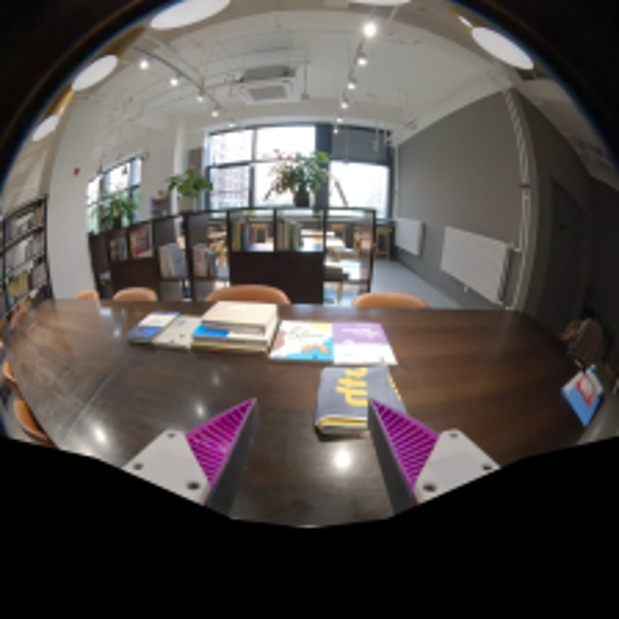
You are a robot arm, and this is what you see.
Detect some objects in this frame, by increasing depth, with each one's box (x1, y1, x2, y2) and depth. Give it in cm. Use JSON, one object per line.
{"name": "dark gray book", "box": [315, 365, 406, 434], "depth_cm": 51.1}
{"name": "blue and white book", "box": [191, 315, 279, 351], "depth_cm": 70.6}
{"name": "purple book", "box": [332, 323, 398, 365], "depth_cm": 74.6}
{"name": "thick cream book", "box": [202, 301, 276, 334], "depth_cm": 75.2}
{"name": "blue and white book", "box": [127, 312, 180, 343], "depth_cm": 80.2}
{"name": "orange chair", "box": [354, 293, 428, 310], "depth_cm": 111.2}
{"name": "orange chair", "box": [204, 285, 290, 304], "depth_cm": 114.5}
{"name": "orange chair", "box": [113, 287, 158, 301], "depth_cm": 114.5}
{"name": "green potted plant", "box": [265, 149, 329, 207], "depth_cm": 162.6}
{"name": "green potted plant", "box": [169, 166, 213, 210], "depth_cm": 175.6}
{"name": "black bookshelf", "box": [88, 207, 376, 304], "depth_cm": 198.7}
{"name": "white radiator", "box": [439, 227, 511, 304], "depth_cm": 230.4}
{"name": "white radiator", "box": [395, 218, 423, 254], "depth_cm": 476.2}

